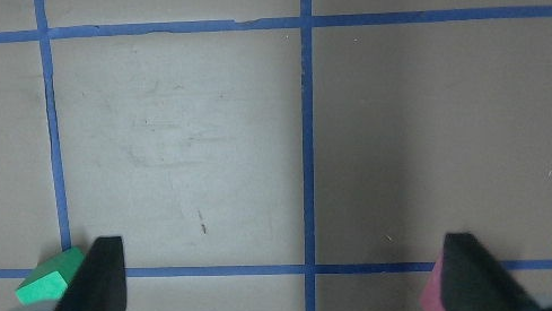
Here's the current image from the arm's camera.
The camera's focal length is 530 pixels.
Suppose the green cube at 49,281 was accidentally set down in the pink cube at 430,301's spot. To return it, should it go left or right in this view? Answer in JSON.
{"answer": "left"}
Sweeping the green cube at 49,281 farther from the pink cube at 430,301: fingers go on which side of the green cube at 49,281, right or left, in the camera view? Answer in JSON.
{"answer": "right"}
